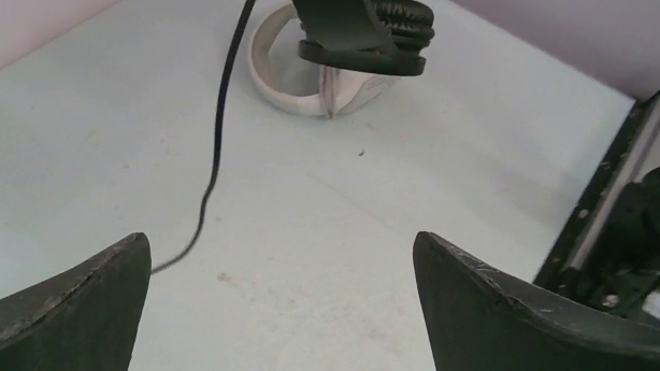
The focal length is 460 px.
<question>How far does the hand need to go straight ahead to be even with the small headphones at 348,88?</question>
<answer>14.6 inches</answer>
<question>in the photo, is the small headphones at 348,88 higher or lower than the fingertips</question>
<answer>higher</answer>
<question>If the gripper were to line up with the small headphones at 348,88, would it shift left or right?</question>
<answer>right</answer>
